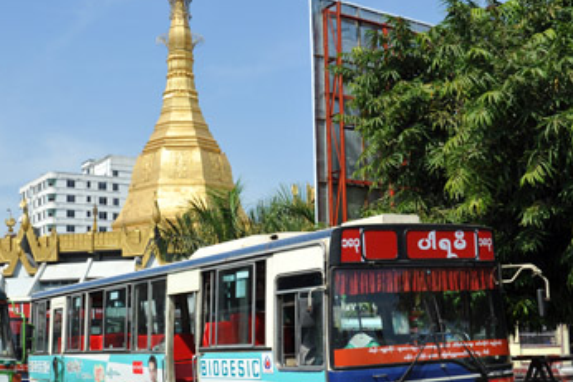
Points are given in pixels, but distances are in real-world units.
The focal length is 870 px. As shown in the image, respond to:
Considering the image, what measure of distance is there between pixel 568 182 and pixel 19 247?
33293mm

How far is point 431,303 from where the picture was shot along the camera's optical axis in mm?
9121

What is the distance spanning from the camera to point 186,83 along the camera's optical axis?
160 feet

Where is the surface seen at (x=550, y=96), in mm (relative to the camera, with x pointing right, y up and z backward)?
(2822, 1002, -9609)

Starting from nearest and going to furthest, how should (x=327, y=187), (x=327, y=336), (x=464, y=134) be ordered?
(x=327, y=336), (x=464, y=134), (x=327, y=187)

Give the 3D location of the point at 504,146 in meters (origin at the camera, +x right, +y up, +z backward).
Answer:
(2.46, 0.50, -10.09)

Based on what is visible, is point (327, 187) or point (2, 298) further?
point (327, 187)

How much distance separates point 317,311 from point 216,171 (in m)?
37.8

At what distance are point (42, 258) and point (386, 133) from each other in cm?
2976

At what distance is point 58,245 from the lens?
38.4m

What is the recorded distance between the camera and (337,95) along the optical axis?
1831cm

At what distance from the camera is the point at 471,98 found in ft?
34.9

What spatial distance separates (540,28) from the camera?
10.7 m

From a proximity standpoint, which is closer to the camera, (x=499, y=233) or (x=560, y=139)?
(x=560, y=139)

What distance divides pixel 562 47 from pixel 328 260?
11.1ft

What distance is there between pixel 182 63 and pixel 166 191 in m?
8.37

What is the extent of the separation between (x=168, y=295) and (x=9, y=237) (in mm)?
29826

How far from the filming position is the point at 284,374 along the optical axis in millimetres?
9183

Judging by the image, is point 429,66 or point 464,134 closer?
point 464,134

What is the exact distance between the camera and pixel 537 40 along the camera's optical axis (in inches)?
383

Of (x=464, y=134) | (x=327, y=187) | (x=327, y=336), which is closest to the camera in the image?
(x=327, y=336)

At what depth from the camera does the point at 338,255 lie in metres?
8.72

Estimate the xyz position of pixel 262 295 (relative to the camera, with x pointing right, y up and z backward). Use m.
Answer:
(-0.27, -1.18, -9.74)
